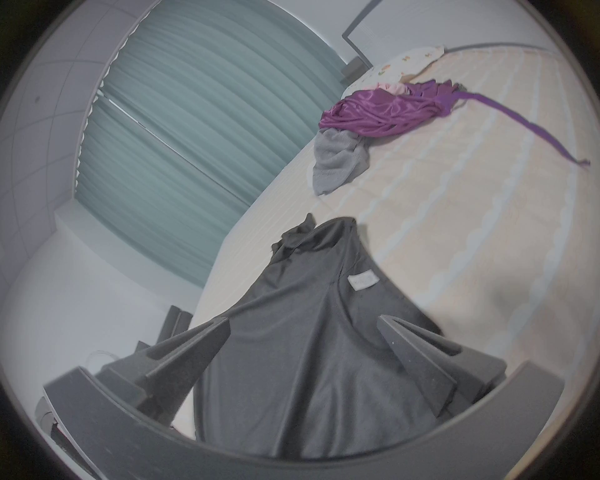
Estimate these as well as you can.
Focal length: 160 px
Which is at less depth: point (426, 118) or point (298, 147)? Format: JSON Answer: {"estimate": "point (426, 118)"}
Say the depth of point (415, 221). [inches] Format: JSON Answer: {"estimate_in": 6.8}
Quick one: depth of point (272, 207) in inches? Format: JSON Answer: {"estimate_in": 28.3}
